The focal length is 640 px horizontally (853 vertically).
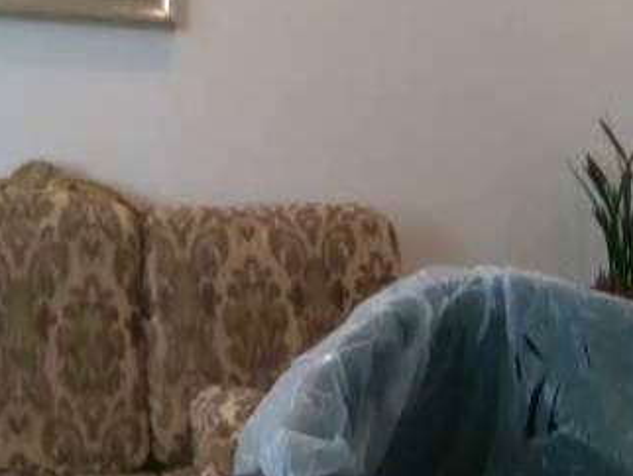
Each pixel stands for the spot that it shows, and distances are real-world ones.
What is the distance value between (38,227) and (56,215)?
0.050 meters

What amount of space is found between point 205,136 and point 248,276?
0.448 metres

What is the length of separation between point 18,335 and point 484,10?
5.816 ft

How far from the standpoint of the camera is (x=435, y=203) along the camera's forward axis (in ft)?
7.626

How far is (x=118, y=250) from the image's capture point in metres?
1.639

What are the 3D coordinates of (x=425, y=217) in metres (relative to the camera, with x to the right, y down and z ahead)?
(0.373, -0.053, 2.311)

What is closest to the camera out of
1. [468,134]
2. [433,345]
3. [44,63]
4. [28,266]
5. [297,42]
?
[433,345]

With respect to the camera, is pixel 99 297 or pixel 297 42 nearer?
pixel 99 297

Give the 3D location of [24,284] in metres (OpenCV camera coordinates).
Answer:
(-0.736, 0.085, 1.527)

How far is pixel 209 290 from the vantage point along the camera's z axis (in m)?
1.695

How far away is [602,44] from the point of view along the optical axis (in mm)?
2593

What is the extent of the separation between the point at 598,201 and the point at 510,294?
7.605 ft

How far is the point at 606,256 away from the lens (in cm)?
263.5

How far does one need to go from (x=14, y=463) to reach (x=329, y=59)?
1.339 m

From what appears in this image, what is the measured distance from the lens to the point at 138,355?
1.630 meters

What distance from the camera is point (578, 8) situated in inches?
99.99

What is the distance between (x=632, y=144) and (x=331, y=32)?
133.2cm

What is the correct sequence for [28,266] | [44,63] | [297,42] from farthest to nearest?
1. [297,42]
2. [44,63]
3. [28,266]

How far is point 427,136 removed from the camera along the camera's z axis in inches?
90.75

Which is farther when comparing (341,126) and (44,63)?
(341,126)

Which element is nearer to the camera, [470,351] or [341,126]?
[470,351]

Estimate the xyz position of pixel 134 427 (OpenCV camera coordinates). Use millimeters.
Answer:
(-477, 368, 1599)

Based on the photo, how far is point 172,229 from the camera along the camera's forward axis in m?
1.697
